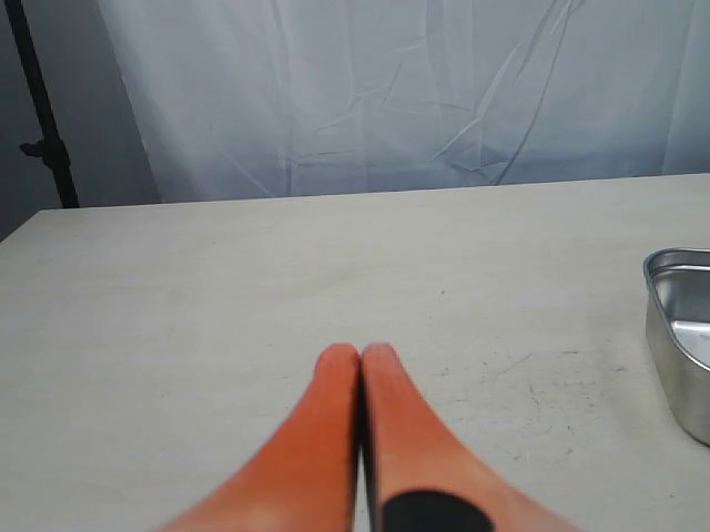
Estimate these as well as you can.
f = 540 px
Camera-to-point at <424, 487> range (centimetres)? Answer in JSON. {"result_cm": 6.7}
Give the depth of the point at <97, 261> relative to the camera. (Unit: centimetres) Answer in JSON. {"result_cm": 60.0}
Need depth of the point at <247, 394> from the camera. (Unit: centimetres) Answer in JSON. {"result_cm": 40.1}
